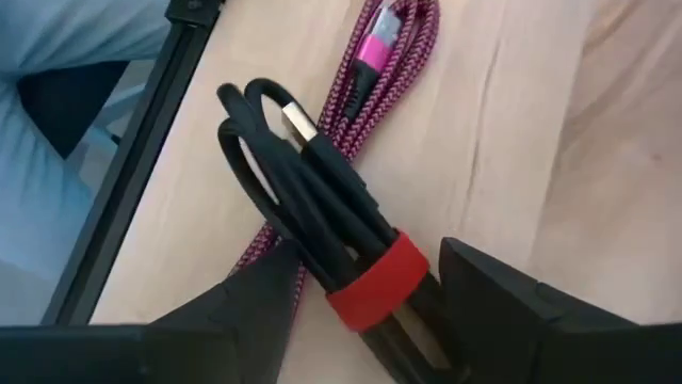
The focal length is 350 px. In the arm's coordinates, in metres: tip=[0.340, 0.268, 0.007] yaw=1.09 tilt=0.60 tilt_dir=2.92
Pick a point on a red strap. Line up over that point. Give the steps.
Red strap: at (379, 285)
Where the gripper would land: (371, 252)
Offset right in the image ≈ 0.003 m
Offset up in the image ≈ -0.010 m
Image right, in the arm's axes = (cos(yaw), sin(yaw)) = (cos(1.09), sin(1.09)) = (0.462, 0.887)
Image up, in the arm's axes = (-sin(yaw), cos(yaw)) = (-0.887, 0.462)
Move = offset right × image right + offset up × image up = 0.003 × (0.462, 0.887) + (-0.010) × (-0.887, 0.462) = (0.010, -0.002) m
New position = tip + move = (0.340, 0.268) + (0.010, -0.002) = (0.350, 0.266) m
Length of the move = √(0.010² + (-0.002)²) = 0.010 m
Lined up before moving (within 0.02 m)? 0.010 < 0.02, so yes
